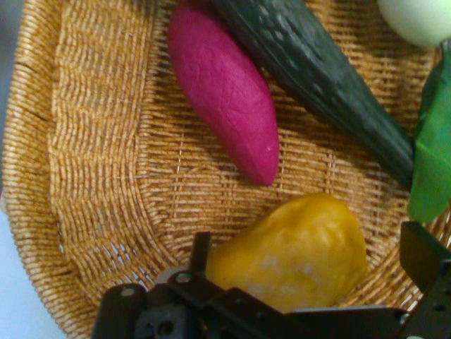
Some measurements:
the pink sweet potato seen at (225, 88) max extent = 9.3 centimeters.
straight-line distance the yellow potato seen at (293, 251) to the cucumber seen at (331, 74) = 8.7 centimeters.
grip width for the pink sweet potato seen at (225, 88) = 3.7 centimeters.
